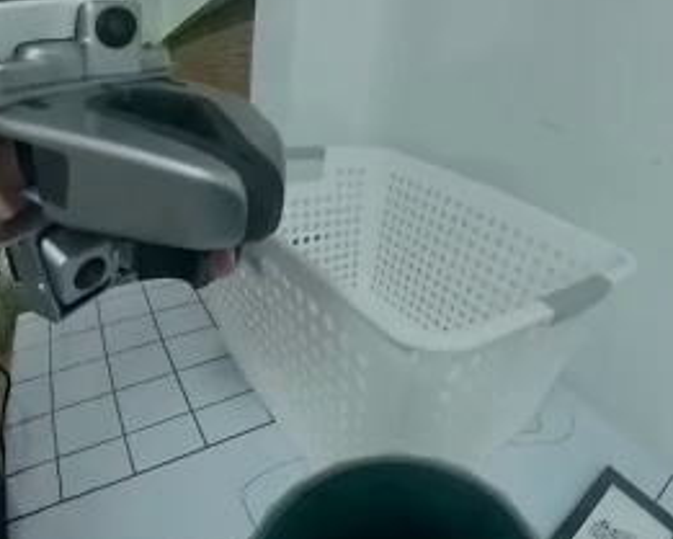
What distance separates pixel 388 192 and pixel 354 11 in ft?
2.265

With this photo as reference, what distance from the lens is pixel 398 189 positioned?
520 mm

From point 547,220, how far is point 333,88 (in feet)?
2.726

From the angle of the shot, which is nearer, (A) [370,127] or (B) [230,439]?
(B) [230,439]

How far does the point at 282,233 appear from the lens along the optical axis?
0.498 metres

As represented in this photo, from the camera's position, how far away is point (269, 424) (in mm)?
379

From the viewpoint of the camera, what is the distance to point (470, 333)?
157 millimetres

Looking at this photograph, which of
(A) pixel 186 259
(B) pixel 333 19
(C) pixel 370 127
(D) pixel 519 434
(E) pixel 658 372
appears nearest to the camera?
(A) pixel 186 259

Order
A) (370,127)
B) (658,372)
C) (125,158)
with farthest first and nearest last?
(370,127)
(658,372)
(125,158)

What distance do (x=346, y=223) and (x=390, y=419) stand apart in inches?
15.23

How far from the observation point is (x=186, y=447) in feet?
1.137

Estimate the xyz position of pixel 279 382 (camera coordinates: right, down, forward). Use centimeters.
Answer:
(-5.0, 9.5, 32.4)

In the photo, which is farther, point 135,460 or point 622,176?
point 622,176

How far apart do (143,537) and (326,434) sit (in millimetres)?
183

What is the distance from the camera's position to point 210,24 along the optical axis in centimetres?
267.9

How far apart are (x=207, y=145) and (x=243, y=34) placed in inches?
93.74

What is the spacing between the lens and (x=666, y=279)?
418 mm

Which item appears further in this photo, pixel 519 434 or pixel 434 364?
pixel 519 434

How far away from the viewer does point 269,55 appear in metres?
1.132

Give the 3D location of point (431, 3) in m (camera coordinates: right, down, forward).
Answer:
(0.182, -0.586, 0.783)

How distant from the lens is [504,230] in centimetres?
38.8

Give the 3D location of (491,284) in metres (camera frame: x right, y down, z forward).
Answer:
(0.169, 0.013, 0.406)

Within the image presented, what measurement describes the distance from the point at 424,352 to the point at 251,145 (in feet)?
0.323
